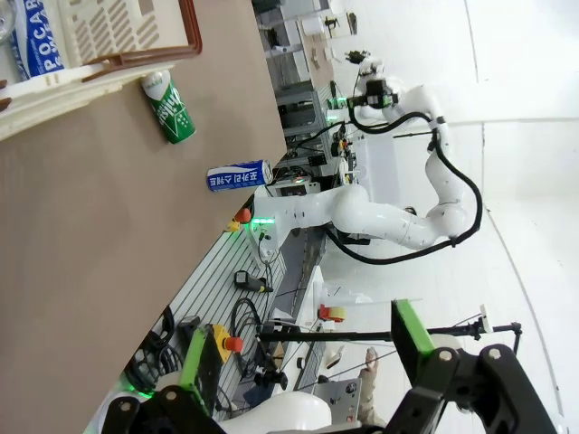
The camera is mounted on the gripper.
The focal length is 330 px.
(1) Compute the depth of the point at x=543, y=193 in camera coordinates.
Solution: It's roughly 3.30 metres from the lens.
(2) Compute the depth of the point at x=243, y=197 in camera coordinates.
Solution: It's roughly 0.96 metres from the lens.
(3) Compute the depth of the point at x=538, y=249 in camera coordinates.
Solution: It's roughly 2.63 metres from the lens.
